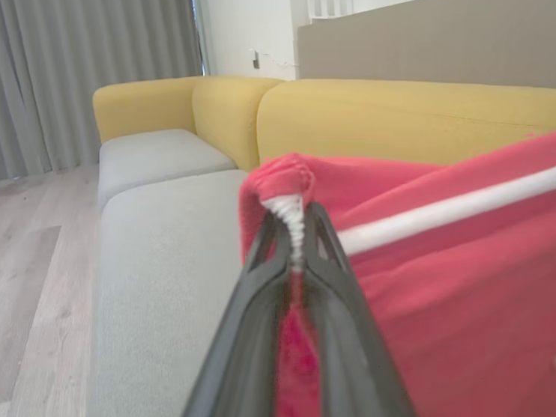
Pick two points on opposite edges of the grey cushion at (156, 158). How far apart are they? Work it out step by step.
Physical span ≈ 54.1 cm
Edges: (98, 177), (206, 143)
Span in pixels = √((206 − 98)² + (177 − 143)²) = 113 px
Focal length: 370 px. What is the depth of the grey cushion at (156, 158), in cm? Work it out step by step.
Depth = focal length × physical span / span in pixels = 370 × 54.1 / 113 = 177.1 cm
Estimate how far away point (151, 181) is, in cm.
138.0
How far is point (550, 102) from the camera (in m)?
0.535
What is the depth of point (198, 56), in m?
3.391
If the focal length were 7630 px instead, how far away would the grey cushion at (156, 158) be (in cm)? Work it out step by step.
Depth = focal length × physical span / span in pixels = 7630 × 54.1 / 113 = 3652.9 cm
